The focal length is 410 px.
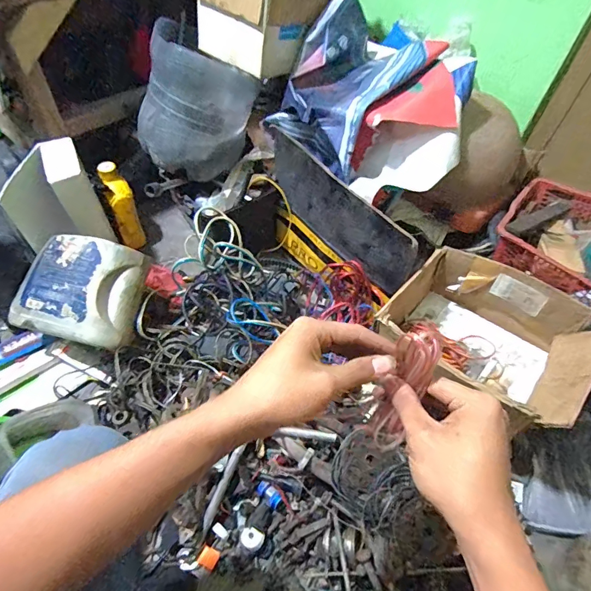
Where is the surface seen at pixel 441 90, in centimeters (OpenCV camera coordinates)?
(24.4, -34.3, 69.5)

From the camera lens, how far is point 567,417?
57.4 cm

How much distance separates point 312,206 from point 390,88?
29.5 centimetres

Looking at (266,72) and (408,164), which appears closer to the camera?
(408,164)

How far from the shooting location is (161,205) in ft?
3.665

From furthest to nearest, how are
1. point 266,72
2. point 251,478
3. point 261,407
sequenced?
point 266,72 → point 251,478 → point 261,407

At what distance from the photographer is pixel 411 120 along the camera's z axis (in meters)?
0.694

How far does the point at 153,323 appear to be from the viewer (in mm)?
871

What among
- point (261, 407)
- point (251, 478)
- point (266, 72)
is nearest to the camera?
point (261, 407)

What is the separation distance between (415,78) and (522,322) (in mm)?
479

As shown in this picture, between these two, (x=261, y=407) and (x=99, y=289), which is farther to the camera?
(x=99, y=289)

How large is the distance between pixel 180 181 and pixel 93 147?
0.798 ft

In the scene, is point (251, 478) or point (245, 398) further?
point (251, 478)

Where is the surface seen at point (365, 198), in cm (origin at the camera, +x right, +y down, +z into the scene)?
(12.3, -17.3, 73.5)

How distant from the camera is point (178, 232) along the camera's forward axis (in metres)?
1.136

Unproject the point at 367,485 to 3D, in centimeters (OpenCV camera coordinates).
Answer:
(11.7, 30.7, 66.8)

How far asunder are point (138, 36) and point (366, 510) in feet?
3.523

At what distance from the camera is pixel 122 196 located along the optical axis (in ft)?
3.210

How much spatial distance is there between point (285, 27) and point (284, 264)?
0.508 metres

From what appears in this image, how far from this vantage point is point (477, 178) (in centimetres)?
80.3

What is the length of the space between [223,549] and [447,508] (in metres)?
0.542

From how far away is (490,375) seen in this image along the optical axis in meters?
0.785

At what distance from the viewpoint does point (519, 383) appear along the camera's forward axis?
75.1 cm
